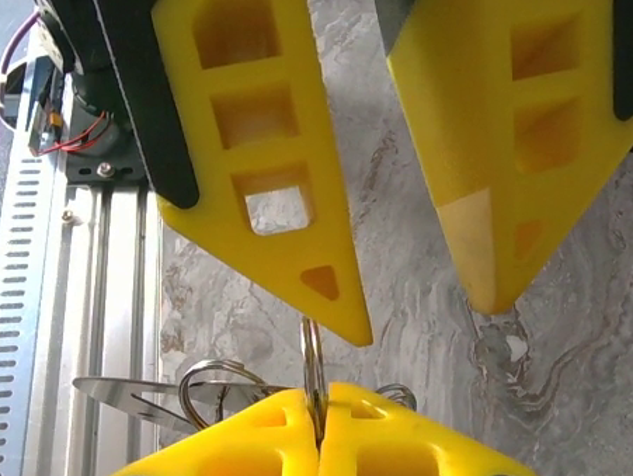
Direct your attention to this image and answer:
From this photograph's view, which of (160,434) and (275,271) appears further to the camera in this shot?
(160,434)

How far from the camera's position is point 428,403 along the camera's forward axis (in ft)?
1.433

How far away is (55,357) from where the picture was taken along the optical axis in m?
0.414

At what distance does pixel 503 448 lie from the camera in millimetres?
431

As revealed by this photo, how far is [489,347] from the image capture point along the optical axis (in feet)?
1.516

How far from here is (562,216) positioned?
8.6cm

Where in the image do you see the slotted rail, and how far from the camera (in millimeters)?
(16, 334), 417 millimeters

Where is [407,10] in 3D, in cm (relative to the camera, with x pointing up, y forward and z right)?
(4.5, 10.6, 1.8)

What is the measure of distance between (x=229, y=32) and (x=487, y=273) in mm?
56

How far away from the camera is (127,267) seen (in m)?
0.449

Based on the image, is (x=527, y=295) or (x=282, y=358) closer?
(x=282, y=358)

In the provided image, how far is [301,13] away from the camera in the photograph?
0.073 metres

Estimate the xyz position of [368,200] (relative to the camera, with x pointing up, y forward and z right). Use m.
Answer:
(0.035, 0.503, 0.047)

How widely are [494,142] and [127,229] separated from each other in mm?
424

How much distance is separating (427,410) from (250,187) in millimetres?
390

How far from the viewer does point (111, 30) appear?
0.233ft

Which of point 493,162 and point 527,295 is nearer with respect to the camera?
point 493,162

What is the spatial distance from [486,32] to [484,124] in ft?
0.043
